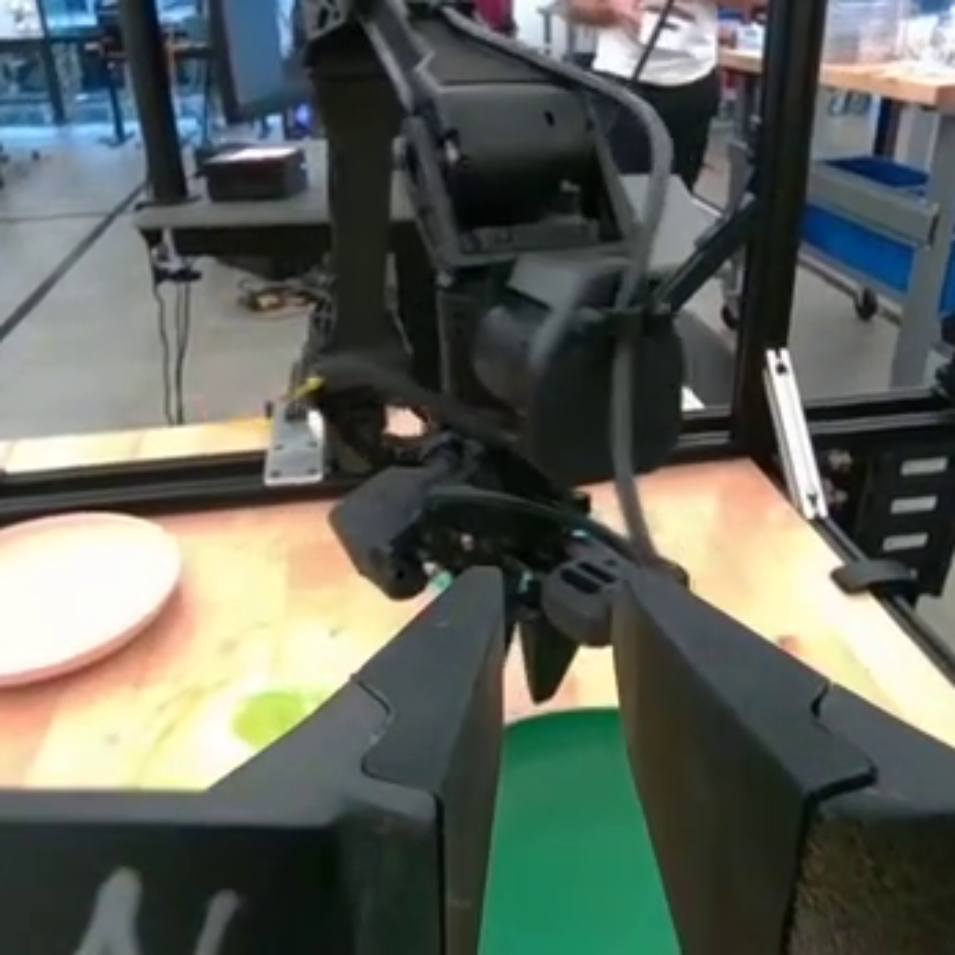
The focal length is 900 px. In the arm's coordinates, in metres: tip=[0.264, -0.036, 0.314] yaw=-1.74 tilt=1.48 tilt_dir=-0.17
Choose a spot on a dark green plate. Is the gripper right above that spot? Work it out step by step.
Dark green plate: pixel (572, 895)
Going straight down, the gripper lands: below the picture
Offset right in the picture ≈ 0.024 m
Offset up in the picture ≈ 0.213 m
Picture right, in the arm's axes = (cos(yaw), sin(yaw)) = (cos(-1.74), sin(-1.74)) = (-0.168, -0.986)
Picture up, in the arm's axes = (-sin(yaw), cos(yaw)) = (0.986, -0.168)
Move = offset right · picture right + offset up · picture up = 0.024 · (-0.168, -0.986) + 0.213 · (0.986, -0.168) = (0.206, -0.059) m
New position = tip + move = (0.264, -0.036) + (0.206, -0.059) = (0.470, -0.095) m
Distance to move = √(0.206² + (-0.059)²) = 0.214 m
Lined up (within 0.02 m)? 0.214 ≥ 0.02, so no
